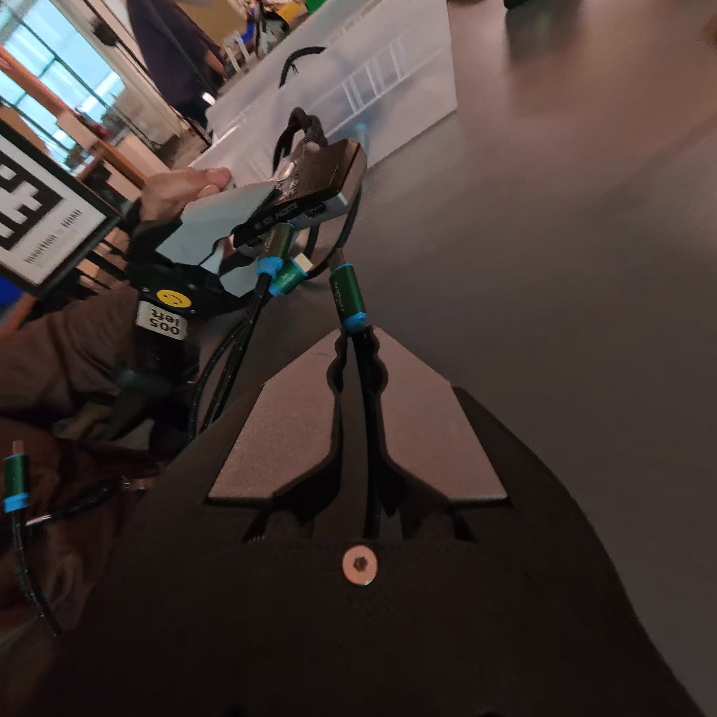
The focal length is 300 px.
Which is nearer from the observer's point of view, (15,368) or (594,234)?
(594,234)

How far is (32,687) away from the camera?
22.0 centimetres

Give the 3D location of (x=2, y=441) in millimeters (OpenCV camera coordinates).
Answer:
(-370, 87, 313)

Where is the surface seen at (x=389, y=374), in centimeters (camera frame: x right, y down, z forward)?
(1.0, 0.5, 10.2)

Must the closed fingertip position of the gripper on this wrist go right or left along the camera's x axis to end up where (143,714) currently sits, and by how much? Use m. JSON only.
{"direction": "left", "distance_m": 0.025}

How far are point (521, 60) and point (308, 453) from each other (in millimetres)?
408

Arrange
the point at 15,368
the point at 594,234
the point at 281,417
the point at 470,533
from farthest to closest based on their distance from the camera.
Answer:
1. the point at 15,368
2. the point at 594,234
3. the point at 281,417
4. the point at 470,533

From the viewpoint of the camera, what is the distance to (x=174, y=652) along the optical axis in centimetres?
4.1

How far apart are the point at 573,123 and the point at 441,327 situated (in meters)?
0.183

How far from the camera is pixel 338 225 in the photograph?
0.307m

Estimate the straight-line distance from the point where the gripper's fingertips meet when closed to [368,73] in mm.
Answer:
255

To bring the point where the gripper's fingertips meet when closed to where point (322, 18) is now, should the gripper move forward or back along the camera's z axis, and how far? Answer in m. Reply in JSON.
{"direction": "forward", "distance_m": 0.212}

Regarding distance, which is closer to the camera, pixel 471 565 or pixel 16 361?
pixel 471 565

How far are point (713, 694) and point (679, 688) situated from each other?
0.087 meters

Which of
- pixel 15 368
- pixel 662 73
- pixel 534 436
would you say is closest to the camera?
pixel 534 436

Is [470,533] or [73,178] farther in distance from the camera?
[73,178]

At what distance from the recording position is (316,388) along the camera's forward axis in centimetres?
9.5

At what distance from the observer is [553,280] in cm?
16.7

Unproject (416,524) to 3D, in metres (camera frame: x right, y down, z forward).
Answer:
(0.014, 0.041, 0.074)

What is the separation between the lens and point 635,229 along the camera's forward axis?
0.520 feet

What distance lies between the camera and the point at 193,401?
0.253 metres

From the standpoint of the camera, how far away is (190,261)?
0.723 ft

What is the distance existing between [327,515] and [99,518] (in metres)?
0.269

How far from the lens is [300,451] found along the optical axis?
0.243 ft

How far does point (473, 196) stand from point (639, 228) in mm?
109

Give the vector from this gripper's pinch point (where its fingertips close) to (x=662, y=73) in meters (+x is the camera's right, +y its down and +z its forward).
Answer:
(0.200, -0.174, 0.045)

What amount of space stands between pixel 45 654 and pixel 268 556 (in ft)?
1.118
